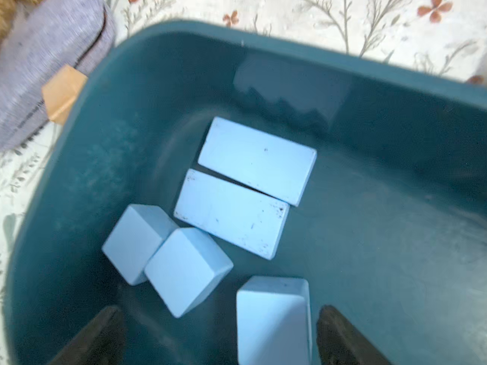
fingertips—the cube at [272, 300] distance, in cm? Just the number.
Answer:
1.9
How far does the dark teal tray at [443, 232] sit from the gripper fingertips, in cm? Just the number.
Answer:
9.8
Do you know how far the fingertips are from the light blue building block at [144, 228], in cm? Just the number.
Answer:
5.9
